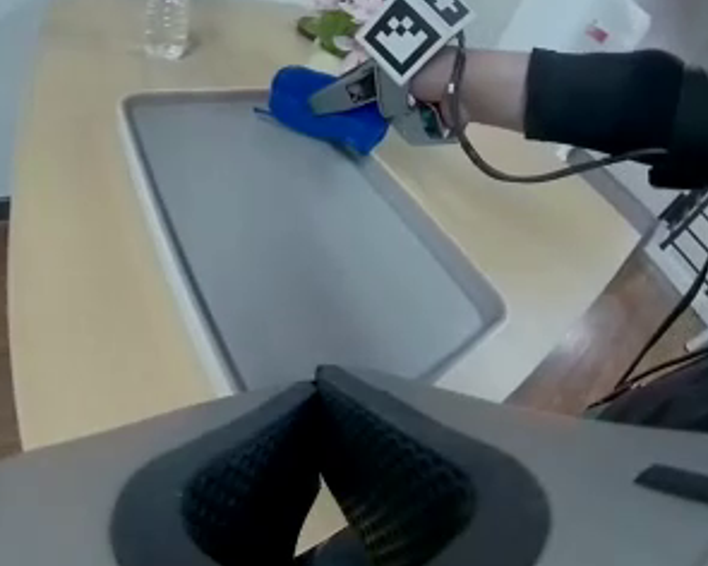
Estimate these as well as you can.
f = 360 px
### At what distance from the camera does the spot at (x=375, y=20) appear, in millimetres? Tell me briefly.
The camera sees the spot at (x=375, y=20) at a depth of 255 mm.

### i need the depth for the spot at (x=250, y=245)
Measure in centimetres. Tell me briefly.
Along the camera's viewing axis, the spot at (x=250, y=245) is 28.8 cm out.

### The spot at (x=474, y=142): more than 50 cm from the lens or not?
yes

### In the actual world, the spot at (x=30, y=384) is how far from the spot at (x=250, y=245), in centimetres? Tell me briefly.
Measured in 3D, the distance from the spot at (x=30, y=384) to the spot at (x=250, y=245) is 18.7 cm.

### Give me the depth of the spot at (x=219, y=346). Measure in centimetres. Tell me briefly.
Looking through the camera, the spot at (x=219, y=346) is about 23.2 cm away.

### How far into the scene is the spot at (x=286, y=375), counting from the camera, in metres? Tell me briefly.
In this image, the depth of the spot at (x=286, y=375) is roughly 0.244 m.

